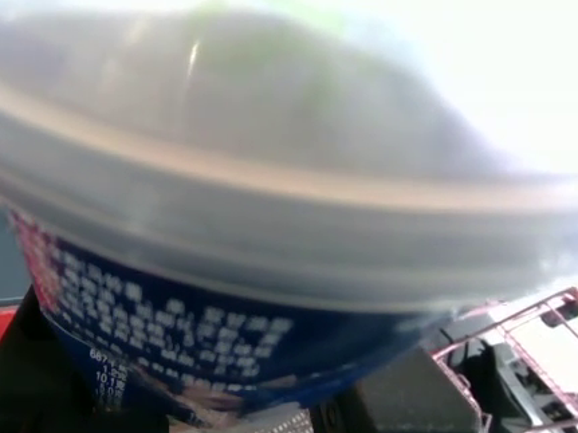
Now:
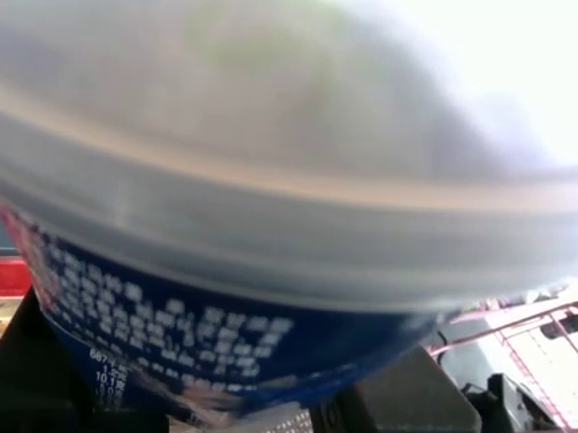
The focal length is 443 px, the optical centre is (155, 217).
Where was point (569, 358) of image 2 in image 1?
[571, 345]
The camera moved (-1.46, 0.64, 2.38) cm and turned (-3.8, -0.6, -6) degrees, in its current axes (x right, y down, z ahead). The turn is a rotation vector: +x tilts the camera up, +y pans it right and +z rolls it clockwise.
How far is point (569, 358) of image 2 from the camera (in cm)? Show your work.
Match in image 1: (571, 345)
Lens distortion: too large to triangulate
Estimated depth ≈ 151.6 cm
